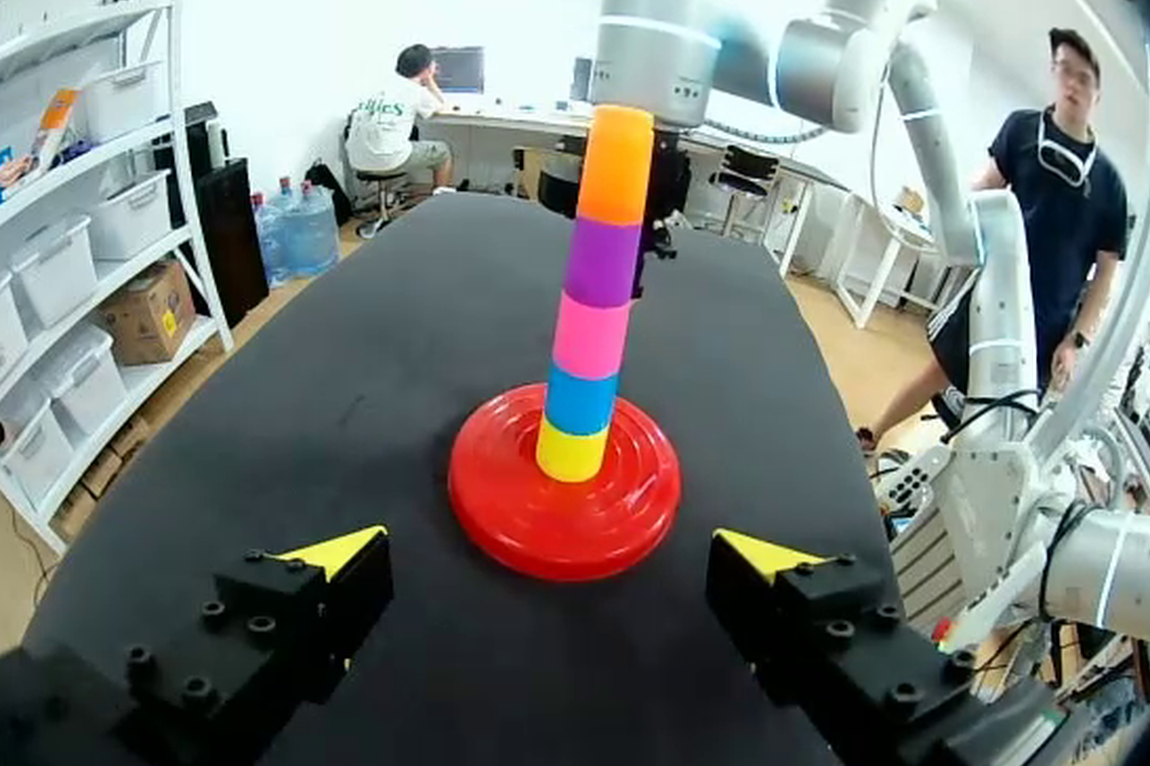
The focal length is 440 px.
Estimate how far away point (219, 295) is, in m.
1.41
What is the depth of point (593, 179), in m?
0.20
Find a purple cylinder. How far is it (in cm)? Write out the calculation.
Position in the image: (600, 274)
Edges: (595, 305), (607, 224)
Apparent size = √((607 - 595)² + (305 - 224)²) = 82 px
Real size ≈ 4.2 cm
Depth = focal length × real size / apparent size = 440 × 4.2 / 82 = 22.5 cm
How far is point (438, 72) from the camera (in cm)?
223.3
